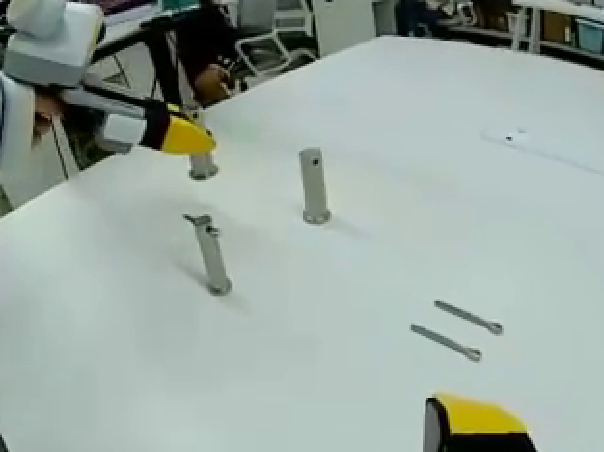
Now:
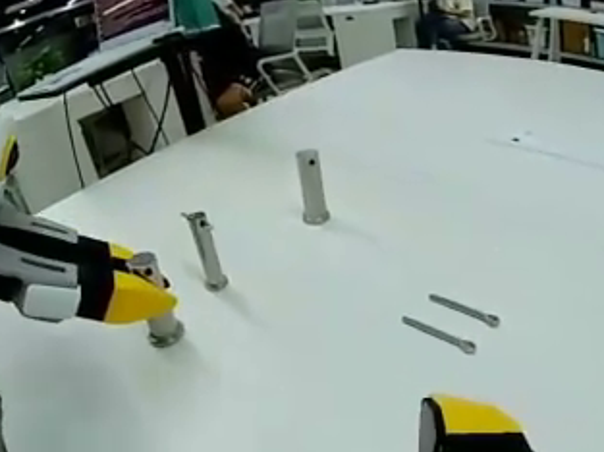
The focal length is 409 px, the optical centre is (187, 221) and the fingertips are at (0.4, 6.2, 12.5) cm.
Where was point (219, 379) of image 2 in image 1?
[223, 382]
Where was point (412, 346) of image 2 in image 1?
[419, 353]
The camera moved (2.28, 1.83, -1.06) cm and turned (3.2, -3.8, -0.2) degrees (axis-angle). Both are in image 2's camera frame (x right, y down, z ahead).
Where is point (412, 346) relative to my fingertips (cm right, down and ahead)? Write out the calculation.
Same point in image 1: (419, 353)
Lens distortion: too large to triangulate
Depth by eye ≈ 20.8 cm
Right of the camera ≈ 13.3 cm
Down from the camera ≈ 7.4 cm
From the fingertips = (right, down, depth) − fingertips = (13.3, 7.4, 20.8) − (0.4, 6.2, 12.5) = (12.9, 1.2, 8.3) cm
Is that point where the fingertips would close? no
